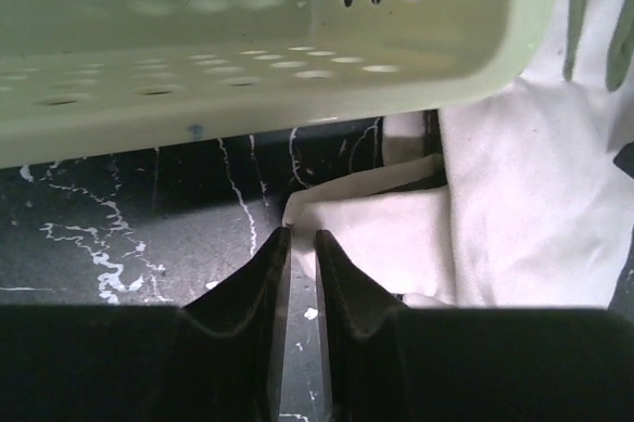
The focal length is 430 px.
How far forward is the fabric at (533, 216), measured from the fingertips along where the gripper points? The along-axis distance from the fingertips to the fabric at (533, 216) works out to 2.7 cm.
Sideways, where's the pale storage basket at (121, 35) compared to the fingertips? Measured sideways from the fingers, the position of the pale storage basket is 5.4 cm left.
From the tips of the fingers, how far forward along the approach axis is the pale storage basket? Measured along the approach axis, the fingertips are short of the pale storage basket by 3.3 cm.
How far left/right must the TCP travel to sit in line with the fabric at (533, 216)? To be in line with the fabric at (533, 216), the fingertips should slide 10.0 cm right.
